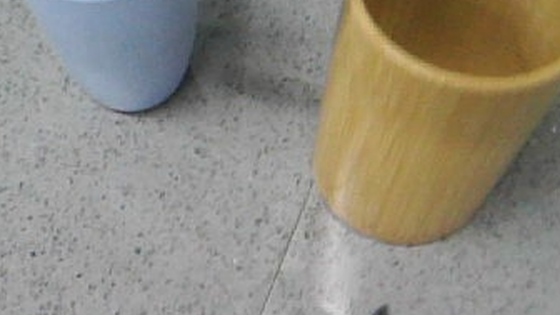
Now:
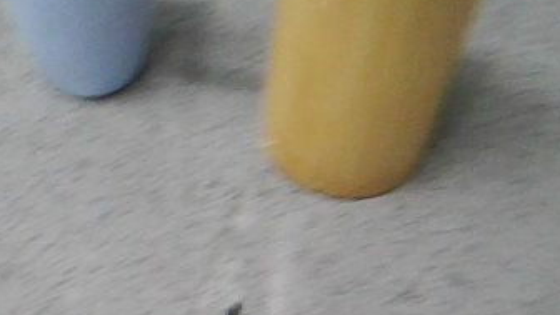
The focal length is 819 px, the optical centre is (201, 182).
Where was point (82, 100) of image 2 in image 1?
[122, 115]
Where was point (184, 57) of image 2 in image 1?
[230, 62]
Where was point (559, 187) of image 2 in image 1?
out of view
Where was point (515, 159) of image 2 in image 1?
out of view
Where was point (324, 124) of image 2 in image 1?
[384, 187]
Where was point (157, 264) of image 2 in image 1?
[202, 313]
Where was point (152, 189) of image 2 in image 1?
[198, 224]
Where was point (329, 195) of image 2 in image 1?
[382, 240]
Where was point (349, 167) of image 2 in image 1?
[406, 222]
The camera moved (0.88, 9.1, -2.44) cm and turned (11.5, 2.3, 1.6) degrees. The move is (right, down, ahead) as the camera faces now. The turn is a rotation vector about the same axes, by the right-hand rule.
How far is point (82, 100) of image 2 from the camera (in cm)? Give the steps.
Same point in image 1: (122, 115)
Lens distortion: small
With the camera's turn undone = (122, 115) rotated by (-11.5, -2.3, -1.6) degrees = (89, 283)
Disparity in y = 283 - 100 = 183 px
Pixels from centre = 283 - 182 = 101 px
Depth = (focal length · move down - pixels from centre · move ahead) / disparity = (819 · 9.1 - 101 · (-2.44)) / 183 = (7452.9 - (-246.44)) / 183 = 7699.34 / 183 = 42.1 cm
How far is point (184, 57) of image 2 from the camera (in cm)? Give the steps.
Same point in image 1: (230, 62)
Lens distortion: small
With the camera's turn undone = (230, 62) rotated by (-11.5, -2.3, -1.6) degrees = (196, 227)
Disparity in y = 227 - 57 = 170 px
Pixels from centre = 227 - 182 = 45 px
Depth = (focal length · move down - pixels from centre · move ahead) / disparity = (819 · 9.1 - 45 · (-2.44)) / 170 = (7452.9 - (-109.8)) / 170 = 7562.7 / 170 = 44.5 cm
